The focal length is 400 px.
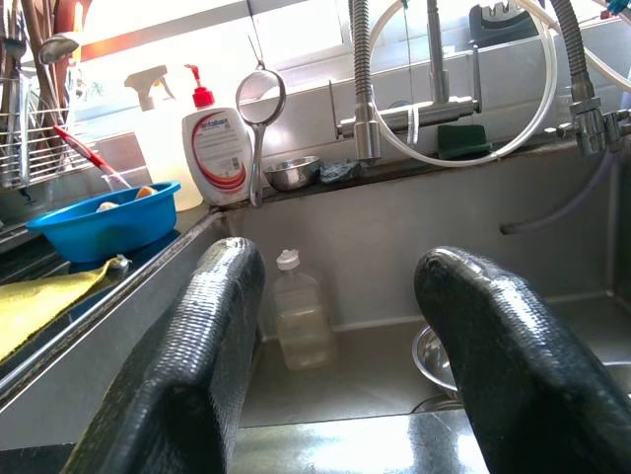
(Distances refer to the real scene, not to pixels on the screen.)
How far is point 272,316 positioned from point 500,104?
0.428m

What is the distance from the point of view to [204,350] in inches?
2.30

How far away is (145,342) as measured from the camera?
0.060 m

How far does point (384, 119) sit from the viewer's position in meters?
0.516

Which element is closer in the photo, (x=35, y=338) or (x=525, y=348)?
(x=525, y=348)

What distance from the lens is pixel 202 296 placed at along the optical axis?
0.067m

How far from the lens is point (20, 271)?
1.488 ft

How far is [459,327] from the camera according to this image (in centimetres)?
8.2

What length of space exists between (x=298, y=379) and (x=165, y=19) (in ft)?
1.777

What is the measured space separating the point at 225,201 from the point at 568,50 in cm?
43.2

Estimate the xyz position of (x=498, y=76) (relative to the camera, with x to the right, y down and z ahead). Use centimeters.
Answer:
(22.8, -21.4, 51.2)

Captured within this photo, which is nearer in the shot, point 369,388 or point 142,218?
point 142,218

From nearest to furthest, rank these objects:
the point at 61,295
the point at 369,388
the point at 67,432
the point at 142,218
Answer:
the point at 67,432
the point at 61,295
the point at 142,218
the point at 369,388

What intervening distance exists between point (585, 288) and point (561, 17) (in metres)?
0.362

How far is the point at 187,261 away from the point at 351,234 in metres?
0.227

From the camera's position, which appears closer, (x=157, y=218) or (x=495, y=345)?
(x=495, y=345)

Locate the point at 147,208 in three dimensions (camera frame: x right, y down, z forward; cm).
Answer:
(-19.4, -3.3, 42.4)

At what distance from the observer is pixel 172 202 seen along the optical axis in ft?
1.526

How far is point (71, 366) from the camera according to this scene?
25.9 cm

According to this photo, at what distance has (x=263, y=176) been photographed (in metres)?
0.572

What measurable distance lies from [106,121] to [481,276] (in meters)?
0.659

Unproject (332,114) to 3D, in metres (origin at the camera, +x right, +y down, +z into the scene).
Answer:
(0.011, -0.178, 0.556)

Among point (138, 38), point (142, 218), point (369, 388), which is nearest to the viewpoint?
point (142, 218)
